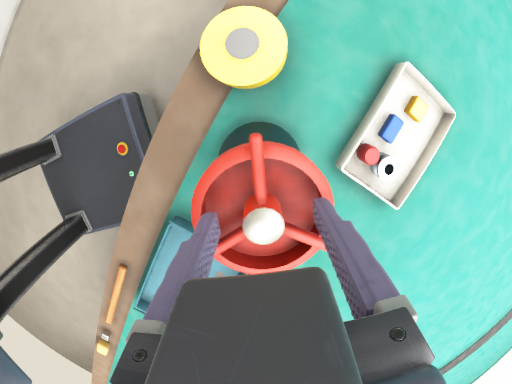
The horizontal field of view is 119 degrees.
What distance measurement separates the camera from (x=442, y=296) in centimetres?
44.3

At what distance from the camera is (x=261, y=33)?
24.2 centimetres

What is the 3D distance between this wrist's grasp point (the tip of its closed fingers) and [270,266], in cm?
4.8

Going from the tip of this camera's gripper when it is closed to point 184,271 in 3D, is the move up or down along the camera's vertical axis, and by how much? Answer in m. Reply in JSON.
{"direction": "down", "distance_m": 0.019}

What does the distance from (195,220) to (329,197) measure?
0.096 meters

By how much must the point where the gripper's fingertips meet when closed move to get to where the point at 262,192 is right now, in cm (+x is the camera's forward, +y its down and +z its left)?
(-0.8, -1.6, 0.2)

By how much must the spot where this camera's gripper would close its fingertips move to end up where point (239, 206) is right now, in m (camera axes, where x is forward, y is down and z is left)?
(0.019, -0.006, 0.019)

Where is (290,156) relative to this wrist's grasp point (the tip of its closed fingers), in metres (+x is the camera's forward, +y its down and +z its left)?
(-0.012, -0.040, -0.015)

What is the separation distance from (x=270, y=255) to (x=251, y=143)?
0.330ft

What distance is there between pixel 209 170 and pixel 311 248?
0.094 m

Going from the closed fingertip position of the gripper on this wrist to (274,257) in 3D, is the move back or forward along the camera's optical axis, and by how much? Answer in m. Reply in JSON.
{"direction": "forward", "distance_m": 0.032}

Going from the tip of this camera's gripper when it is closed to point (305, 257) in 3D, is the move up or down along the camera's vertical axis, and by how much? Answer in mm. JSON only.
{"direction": "down", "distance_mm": 34}

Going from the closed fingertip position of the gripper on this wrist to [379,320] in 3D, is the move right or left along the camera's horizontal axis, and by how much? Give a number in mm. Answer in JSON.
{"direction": "right", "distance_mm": 26}

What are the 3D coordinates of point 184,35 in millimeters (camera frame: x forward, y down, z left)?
(871, -666, 304)

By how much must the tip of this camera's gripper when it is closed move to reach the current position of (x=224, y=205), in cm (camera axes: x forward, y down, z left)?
(1.9, -0.7, 3.1)

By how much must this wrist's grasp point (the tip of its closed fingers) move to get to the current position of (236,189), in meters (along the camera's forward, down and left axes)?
(0.014, -0.019, 0.021)

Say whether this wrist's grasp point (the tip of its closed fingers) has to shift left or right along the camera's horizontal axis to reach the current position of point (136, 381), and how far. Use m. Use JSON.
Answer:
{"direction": "left", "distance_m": 0.036}

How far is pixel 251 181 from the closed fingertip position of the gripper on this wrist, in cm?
2.9

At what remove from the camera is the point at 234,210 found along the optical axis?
0.188 metres

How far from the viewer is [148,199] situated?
35.8cm
